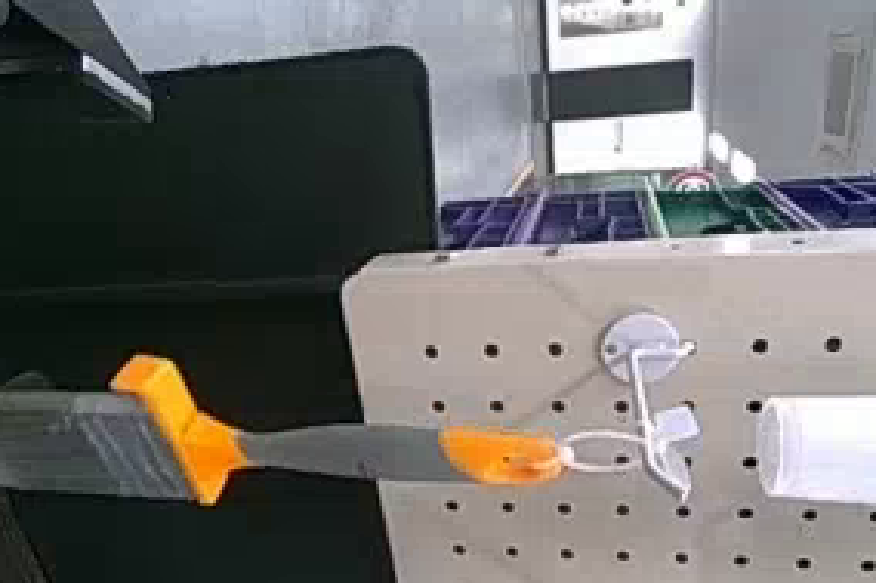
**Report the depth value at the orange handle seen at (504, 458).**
232 millimetres

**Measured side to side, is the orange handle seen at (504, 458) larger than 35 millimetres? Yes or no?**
no

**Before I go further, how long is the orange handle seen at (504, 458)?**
41 millimetres

